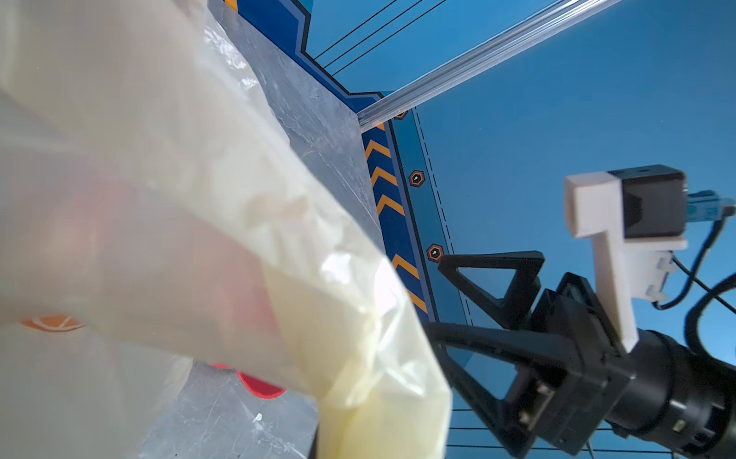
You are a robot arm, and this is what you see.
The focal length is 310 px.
How far do you reckon the surface at (441, 108) is from the surface at (659, 373)? Measure in centimeters. Roughly is fine. Answer: 77 centimetres
From this vantage point, how far off is the surface at (299, 121)? Measure in centimeters. Roughly is fine. Answer: 60 centimetres
Depth estimate for the surface at (592, 0), please. Measure in centimeters. Roughly is fine. Answer: 69 centimetres
I'm checking: the surface at (624, 434) further than 8 centimetres from the camera? Answer: yes
